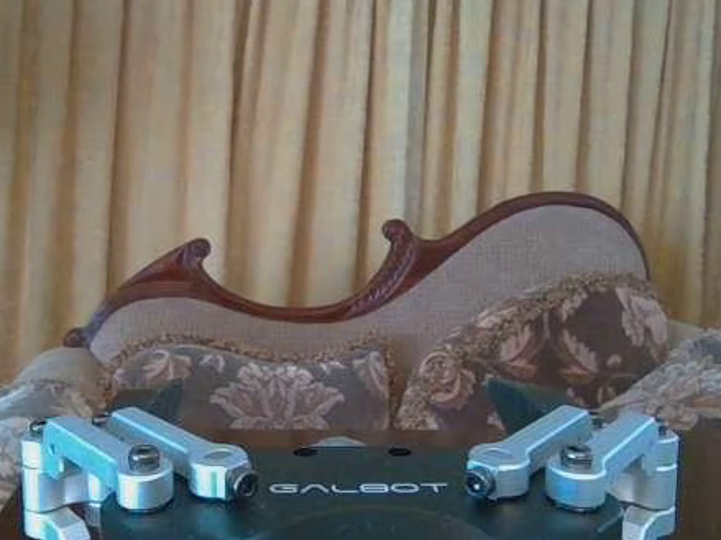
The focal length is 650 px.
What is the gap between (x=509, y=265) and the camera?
6.214 ft

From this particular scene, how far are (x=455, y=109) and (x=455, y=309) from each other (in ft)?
3.05

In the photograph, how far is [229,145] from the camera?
2227 millimetres

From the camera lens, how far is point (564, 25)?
2.51 m

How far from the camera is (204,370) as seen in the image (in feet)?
4.95

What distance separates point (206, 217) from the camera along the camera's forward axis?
224.5cm

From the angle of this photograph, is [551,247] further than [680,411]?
Yes

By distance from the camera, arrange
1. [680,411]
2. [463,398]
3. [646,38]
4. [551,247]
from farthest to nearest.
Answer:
1. [646,38]
2. [551,247]
3. [463,398]
4. [680,411]

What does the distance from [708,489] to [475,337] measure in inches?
43.98

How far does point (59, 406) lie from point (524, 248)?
4.270ft

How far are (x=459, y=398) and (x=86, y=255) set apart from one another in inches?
54.08

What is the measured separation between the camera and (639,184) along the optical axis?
265.6 cm

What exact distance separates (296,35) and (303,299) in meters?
0.95

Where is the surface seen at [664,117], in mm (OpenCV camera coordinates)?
(1205, -612, 2655)

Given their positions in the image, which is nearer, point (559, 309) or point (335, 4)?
point (559, 309)

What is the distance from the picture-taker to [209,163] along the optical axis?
7.291ft

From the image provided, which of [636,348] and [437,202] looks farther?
[437,202]

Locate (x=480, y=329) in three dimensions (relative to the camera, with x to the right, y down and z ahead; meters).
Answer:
(0.305, 0.150, 1.710)

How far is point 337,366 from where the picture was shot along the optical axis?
164.4cm

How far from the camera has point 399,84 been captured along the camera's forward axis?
2.33 metres

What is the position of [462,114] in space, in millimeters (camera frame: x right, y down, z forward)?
(378, -588, 2446)

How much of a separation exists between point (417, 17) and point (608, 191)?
3.273ft

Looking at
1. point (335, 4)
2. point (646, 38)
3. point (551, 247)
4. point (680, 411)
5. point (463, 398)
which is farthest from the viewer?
point (646, 38)
